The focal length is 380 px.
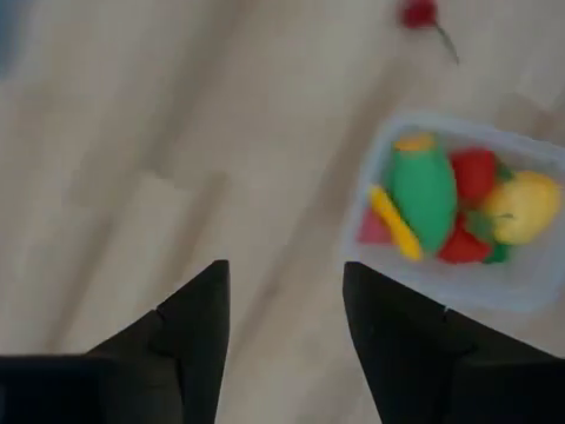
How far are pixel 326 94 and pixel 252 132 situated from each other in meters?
0.064

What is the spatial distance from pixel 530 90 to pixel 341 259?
19.9 centimetres

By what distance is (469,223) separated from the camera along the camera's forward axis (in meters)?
0.296

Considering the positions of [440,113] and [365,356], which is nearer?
[365,356]

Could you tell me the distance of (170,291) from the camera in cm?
32.6

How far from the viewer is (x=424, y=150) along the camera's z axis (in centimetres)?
27.2

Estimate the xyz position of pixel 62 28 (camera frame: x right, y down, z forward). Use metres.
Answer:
(-0.158, -0.132, 0.261)

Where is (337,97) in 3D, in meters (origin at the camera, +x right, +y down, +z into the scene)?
(0.041, -0.088, 0.298)

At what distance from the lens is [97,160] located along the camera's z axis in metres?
0.289

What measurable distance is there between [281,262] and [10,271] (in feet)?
0.764

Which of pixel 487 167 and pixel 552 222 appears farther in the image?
pixel 552 222

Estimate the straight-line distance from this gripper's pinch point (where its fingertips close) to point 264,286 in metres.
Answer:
0.231

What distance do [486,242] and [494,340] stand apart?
0.849 feet

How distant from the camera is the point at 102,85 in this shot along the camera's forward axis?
0.275 meters

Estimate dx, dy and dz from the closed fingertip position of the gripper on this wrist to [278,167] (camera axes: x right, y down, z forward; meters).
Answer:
(-0.005, -0.055, 0.198)

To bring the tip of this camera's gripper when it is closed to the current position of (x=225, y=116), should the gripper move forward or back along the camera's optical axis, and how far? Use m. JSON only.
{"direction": "forward", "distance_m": 0.182}

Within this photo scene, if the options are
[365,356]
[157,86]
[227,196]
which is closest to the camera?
[365,356]

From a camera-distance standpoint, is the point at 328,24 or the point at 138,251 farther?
the point at 138,251

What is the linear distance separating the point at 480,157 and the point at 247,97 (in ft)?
0.576

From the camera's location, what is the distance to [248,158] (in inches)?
11.93

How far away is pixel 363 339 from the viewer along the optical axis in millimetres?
93

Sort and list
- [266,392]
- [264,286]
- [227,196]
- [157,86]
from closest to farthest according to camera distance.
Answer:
[157,86] < [227,196] < [264,286] < [266,392]

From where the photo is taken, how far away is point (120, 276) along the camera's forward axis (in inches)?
12.49

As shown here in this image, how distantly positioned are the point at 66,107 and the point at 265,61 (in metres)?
0.154

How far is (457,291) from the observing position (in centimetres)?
35.7

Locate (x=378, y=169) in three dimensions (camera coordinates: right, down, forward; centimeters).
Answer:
(6.7, -3.1, 27.8)

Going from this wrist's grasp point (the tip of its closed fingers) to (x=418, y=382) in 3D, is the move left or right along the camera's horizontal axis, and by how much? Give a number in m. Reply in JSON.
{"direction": "right", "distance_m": 0.023}
